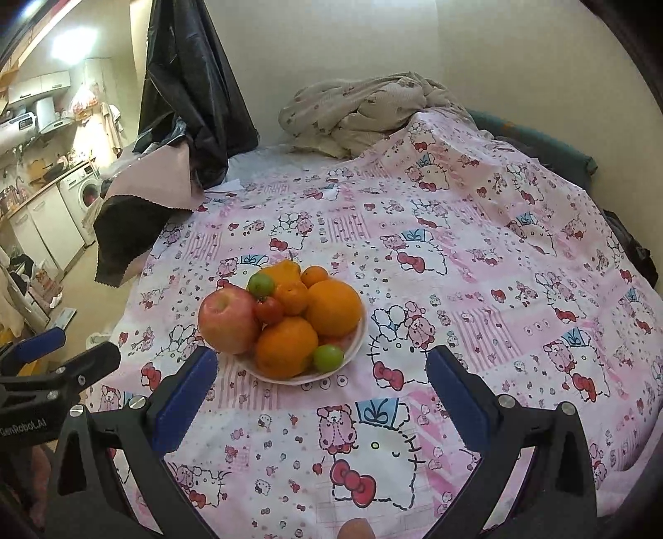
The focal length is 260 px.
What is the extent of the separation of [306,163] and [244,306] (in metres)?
0.879

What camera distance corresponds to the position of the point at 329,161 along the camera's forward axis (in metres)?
0.986

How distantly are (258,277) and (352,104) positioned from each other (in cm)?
92.7

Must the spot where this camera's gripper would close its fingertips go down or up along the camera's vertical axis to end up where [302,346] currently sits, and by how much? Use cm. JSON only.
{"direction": "down", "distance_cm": 4.4}

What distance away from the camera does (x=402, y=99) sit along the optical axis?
728 mm

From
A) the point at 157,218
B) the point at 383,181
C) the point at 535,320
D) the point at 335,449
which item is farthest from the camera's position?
the point at 383,181

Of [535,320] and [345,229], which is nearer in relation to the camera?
[535,320]

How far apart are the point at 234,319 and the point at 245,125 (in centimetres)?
138.3

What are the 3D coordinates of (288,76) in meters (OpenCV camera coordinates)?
(-0.199, -1.208, 1.191)

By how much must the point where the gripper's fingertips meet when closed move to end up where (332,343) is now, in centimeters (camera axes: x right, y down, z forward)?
(1.4, 5.0, 19.1)

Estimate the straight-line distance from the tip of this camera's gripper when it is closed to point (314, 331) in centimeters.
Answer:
18.1

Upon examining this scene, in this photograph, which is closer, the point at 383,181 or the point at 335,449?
the point at 335,449

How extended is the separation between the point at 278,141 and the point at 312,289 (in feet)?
4.698

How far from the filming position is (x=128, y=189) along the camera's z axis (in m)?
0.426

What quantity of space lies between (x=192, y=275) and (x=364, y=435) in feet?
1.372

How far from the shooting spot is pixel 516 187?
489 millimetres

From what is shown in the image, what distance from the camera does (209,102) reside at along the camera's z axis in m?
0.687

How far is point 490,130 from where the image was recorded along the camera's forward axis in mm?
858

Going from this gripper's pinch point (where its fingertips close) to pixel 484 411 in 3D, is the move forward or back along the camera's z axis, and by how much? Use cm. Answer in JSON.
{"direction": "back", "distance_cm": 6.9}

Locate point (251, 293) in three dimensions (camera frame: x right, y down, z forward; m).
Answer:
(-0.085, 0.022, 0.307)

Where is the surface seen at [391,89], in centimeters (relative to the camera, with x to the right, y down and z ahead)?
(25.6, -67.4, 72.1)

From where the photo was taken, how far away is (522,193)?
47.9 centimetres

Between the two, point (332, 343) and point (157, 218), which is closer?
point (332, 343)

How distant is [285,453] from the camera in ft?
0.756

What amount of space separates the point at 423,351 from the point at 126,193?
64.0cm

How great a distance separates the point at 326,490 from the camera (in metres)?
0.189

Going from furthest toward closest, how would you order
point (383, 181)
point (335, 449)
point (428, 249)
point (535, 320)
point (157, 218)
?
point (383, 181) → point (157, 218) → point (428, 249) → point (535, 320) → point (335, 449)
